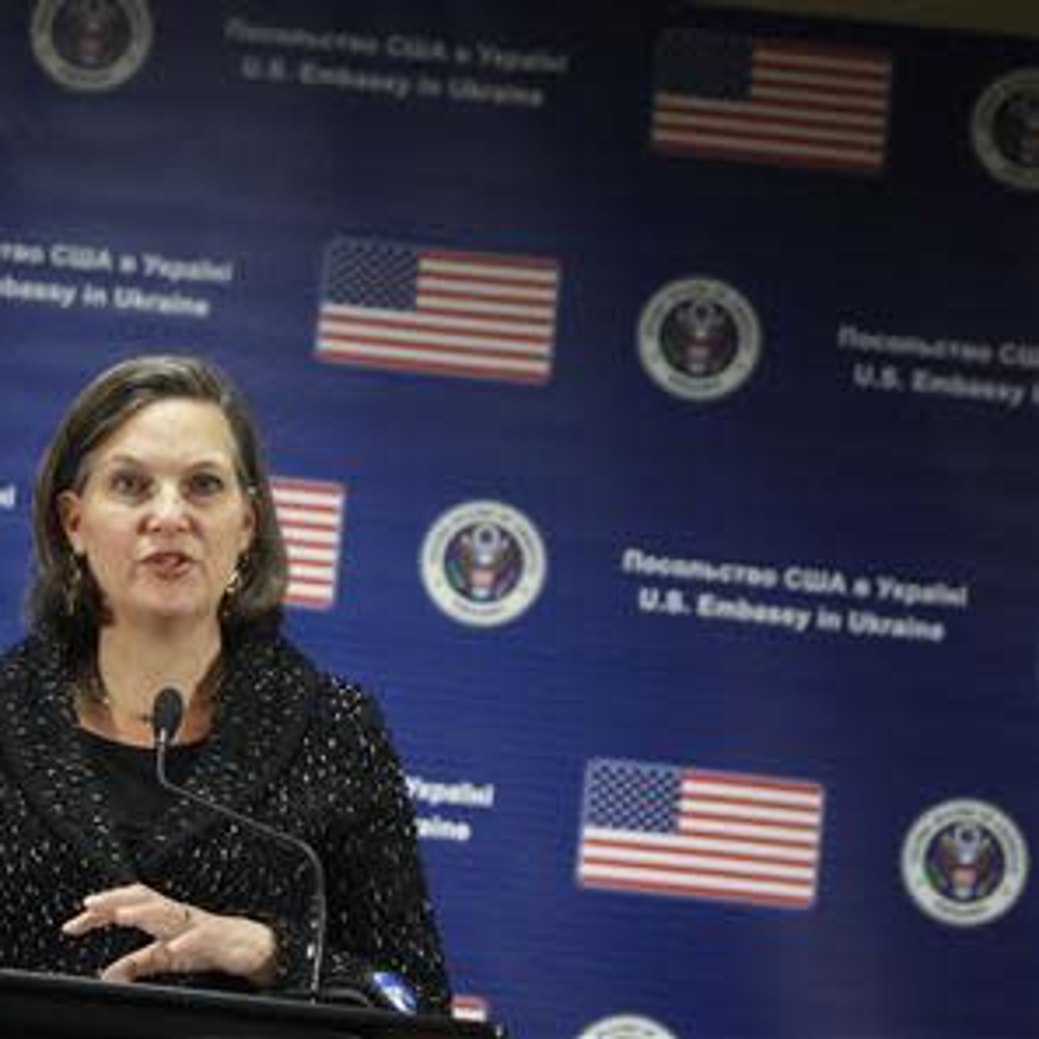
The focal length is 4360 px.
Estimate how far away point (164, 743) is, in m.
4.46
